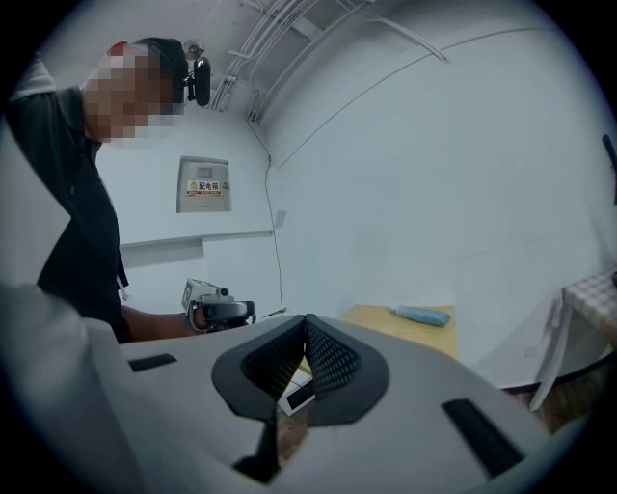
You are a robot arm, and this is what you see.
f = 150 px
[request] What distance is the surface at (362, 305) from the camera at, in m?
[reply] 0.916 metres
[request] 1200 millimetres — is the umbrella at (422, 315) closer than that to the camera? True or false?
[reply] true
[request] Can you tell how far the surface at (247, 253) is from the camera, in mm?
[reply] 1235 millimetres
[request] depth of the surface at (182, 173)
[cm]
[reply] 94.2 centimetres
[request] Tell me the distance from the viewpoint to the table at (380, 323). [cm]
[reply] 63.2 centimetres
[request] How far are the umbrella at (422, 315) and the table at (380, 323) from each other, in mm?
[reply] 208 millimetres
